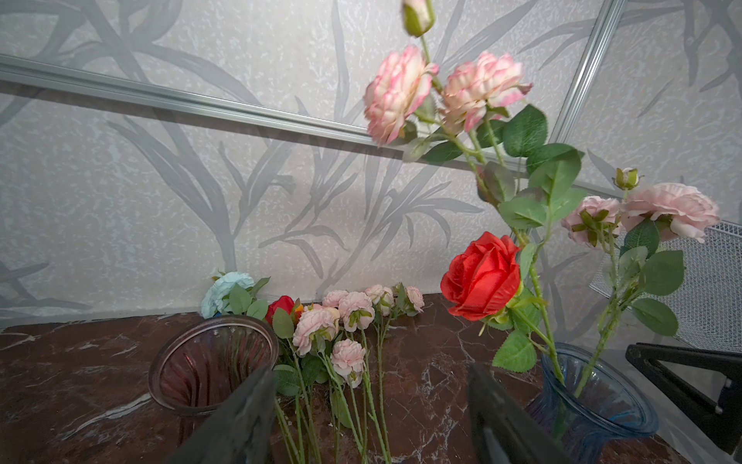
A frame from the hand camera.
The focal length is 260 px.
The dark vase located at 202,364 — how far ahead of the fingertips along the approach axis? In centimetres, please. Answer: Approximately 11.4 centimetres.
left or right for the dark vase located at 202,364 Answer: Should be left.
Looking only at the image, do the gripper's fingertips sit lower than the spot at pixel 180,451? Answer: No.
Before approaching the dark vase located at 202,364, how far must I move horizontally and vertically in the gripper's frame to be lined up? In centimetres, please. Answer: Shift 16.2 centimetres to the left and 13.6 centimetres down.
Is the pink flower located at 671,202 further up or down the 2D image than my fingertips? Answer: In the 2D image, the pink flower located at 671,202 appears further up.
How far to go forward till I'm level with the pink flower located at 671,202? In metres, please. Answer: Estimated 0.204 metres.
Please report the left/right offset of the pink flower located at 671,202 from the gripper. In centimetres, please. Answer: About 33.6 centimetres to the right, I think.
